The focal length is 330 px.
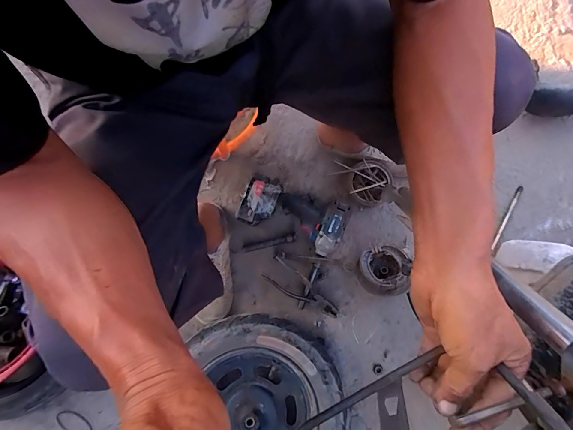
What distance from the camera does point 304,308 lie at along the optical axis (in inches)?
31.01

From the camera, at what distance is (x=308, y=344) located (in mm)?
689

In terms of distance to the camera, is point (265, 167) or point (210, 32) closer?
point (210, 32)

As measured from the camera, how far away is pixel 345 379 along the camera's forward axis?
75.9cm

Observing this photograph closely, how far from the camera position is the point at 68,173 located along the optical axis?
29.9 cm

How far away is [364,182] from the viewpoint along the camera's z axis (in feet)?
2.489

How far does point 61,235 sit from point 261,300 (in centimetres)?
56.3

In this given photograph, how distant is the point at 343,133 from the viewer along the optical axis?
76.8cm

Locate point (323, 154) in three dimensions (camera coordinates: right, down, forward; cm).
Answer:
(9.4, -15.1, 81.0)

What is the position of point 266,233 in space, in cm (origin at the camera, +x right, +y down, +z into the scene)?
(-4.6, 4.3, 79.9)

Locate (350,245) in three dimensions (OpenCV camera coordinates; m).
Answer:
(0.156, 0.071, 0.792)

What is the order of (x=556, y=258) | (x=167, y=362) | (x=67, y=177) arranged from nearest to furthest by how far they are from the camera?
(x=167, y=362), (x=67, y=177), (x=556, y=258)

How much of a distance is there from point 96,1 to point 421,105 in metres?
0.265

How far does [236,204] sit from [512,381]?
0.665 metres

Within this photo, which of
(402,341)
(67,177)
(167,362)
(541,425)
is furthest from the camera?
(402,341)

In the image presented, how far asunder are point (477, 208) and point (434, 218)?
32 mm

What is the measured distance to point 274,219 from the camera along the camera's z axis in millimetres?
804

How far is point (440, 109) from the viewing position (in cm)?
27.1

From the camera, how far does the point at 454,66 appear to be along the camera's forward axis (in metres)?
0.267

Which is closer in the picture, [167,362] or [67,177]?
[167,362]

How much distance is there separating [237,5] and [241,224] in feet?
1.796

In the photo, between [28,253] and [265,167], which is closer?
[28,253]

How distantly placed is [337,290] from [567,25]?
97.2 centimetres
